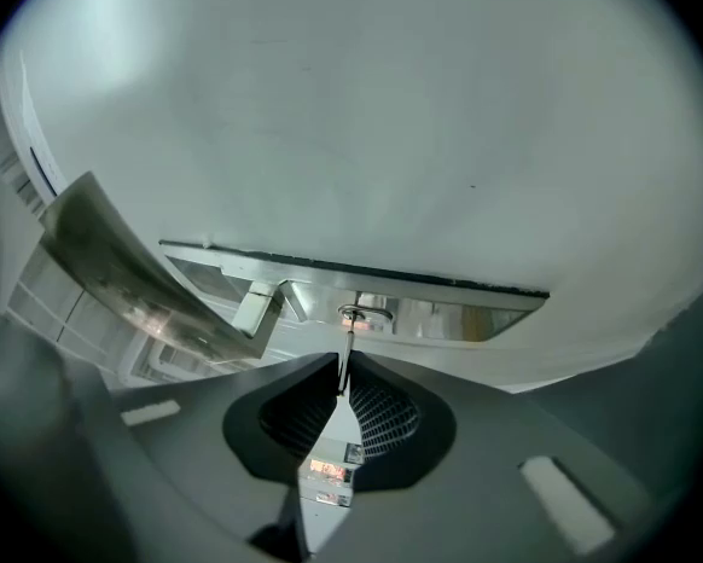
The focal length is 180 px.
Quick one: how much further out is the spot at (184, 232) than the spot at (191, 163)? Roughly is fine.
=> Approximately 0.05 meters.
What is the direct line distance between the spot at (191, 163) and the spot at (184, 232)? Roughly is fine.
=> About 0.08 meters.
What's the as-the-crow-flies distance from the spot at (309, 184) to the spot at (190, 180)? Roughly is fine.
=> It's about 0.08 meters.
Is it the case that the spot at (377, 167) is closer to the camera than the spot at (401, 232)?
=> Yes.
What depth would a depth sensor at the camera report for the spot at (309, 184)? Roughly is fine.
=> 0.07 meters from the camera.
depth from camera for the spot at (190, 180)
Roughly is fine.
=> I'd say 0.08 meters.
